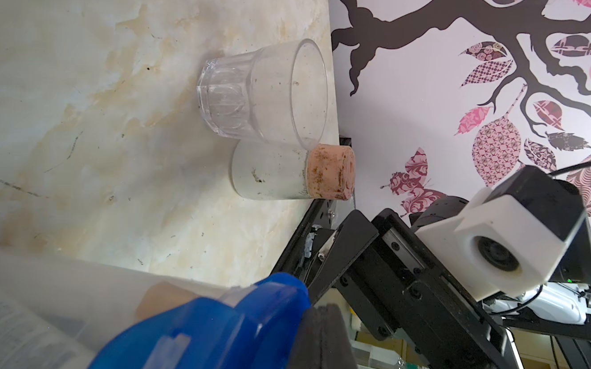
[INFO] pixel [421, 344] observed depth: 20.3 cm
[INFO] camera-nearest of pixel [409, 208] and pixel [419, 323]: Pixel [419, 323]
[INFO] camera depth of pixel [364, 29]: 60.9 cm
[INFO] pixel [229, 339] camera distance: 7.9 cm
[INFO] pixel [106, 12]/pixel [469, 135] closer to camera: Pixel [106, 12]
